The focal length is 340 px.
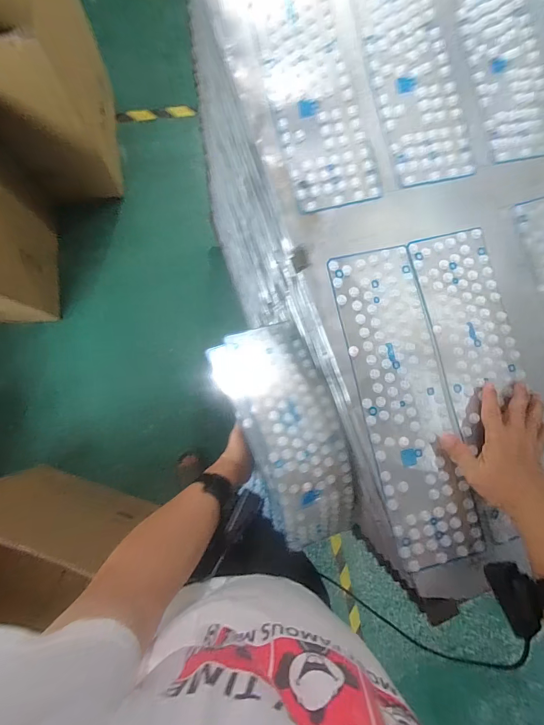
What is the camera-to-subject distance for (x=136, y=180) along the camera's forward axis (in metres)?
1.473

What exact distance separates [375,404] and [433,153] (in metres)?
0.363

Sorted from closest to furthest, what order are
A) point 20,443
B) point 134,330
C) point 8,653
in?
point 8,653, point 20,443, point 134,330

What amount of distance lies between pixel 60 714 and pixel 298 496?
0.341 meters

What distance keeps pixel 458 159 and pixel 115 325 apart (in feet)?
4.871

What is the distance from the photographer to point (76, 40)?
111.6cm

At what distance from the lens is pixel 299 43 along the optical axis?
0.486 meters

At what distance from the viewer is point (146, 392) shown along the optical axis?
1.537 meters

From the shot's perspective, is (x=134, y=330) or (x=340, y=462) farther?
(x=134, y=330)

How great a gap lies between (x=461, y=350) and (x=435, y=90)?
36.7cm

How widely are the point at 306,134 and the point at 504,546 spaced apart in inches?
23.86

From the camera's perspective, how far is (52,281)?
1.387m

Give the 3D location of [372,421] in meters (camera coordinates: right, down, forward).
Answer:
(0.133, 0.080, 0.448)

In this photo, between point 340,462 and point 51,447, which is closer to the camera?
point 340,462

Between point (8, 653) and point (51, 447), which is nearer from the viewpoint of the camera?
point (8, 653)

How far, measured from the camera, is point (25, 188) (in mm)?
1200

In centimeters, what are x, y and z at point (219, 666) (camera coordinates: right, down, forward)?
(-3.9, 22.6, 24.3)

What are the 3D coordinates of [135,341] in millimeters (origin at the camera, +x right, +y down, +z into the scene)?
(-641, -95, 1615)

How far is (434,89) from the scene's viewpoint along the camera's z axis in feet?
1.622

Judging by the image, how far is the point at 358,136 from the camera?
18.87 inches

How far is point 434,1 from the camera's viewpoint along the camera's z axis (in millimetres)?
506

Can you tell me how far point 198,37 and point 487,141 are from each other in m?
0.510

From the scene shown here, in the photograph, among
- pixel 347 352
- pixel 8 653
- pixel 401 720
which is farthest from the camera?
pixel 347 352
